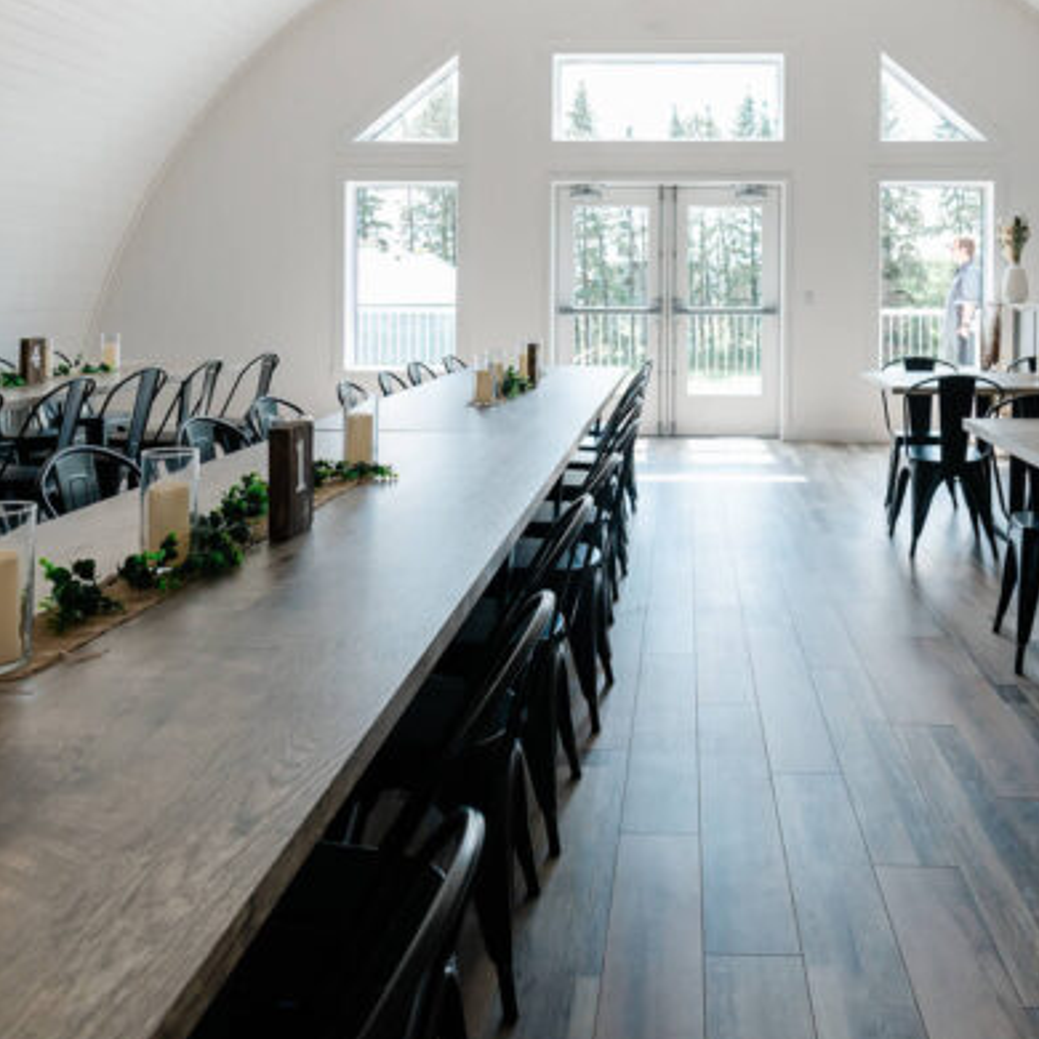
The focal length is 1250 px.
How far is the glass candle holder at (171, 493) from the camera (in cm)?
204.1
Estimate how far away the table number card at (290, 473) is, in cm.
227.7
